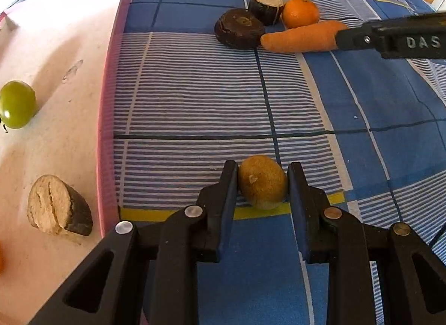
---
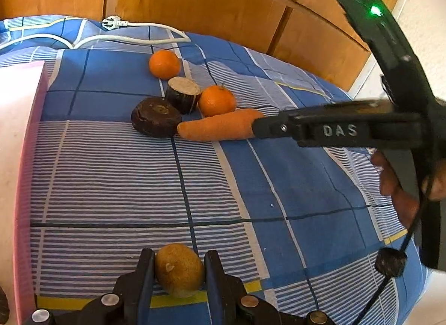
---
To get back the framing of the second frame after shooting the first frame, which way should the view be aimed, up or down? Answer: up
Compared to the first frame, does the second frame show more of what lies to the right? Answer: yes
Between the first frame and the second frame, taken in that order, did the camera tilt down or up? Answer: up
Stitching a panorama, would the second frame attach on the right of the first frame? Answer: yes
